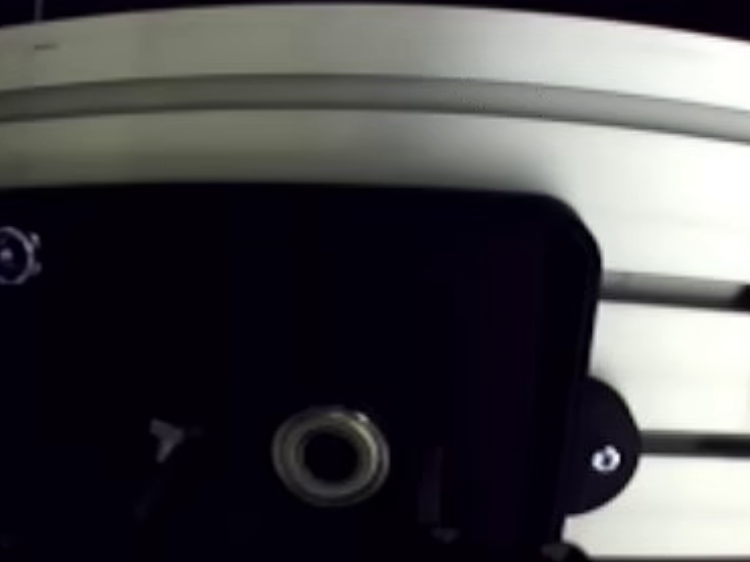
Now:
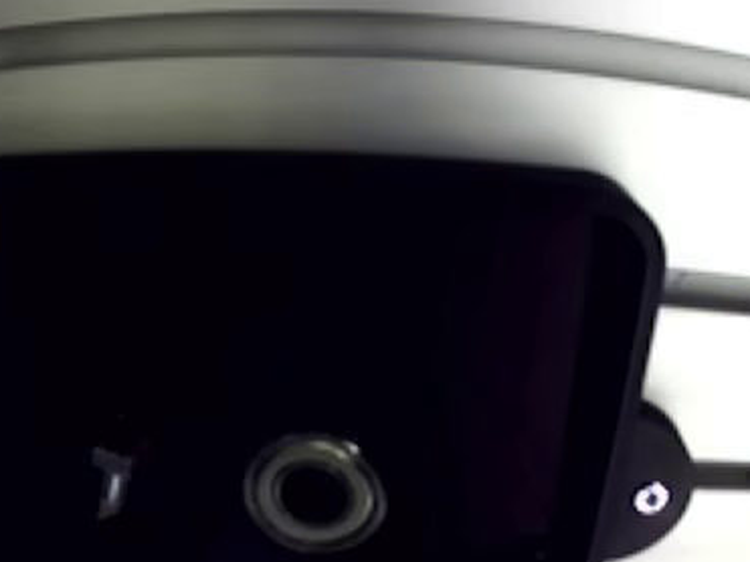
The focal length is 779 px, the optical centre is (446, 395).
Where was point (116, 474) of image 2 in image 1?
[169, 441]
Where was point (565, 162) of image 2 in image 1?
[522, 188]
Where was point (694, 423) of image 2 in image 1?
[640, 398]
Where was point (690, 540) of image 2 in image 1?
[643, 498]
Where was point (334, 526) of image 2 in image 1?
[347, 482]
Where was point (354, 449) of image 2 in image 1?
[363, 418]
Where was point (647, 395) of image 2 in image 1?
[596, 374]
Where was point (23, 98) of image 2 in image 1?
[95, 139]
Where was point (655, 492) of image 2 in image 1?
[609, 454]
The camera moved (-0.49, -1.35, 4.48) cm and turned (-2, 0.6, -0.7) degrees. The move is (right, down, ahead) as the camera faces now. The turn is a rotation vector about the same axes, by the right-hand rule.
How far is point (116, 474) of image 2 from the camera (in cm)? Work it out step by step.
In image 1: (169, 441)
Lens distortion: too large to triangulate
Estimated depth ≈ 16.9 cm
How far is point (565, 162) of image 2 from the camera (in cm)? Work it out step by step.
In image 1: (522, 188)
Lens distortion: too large to triangulate
Estimated depth ≈ 15.5 cm
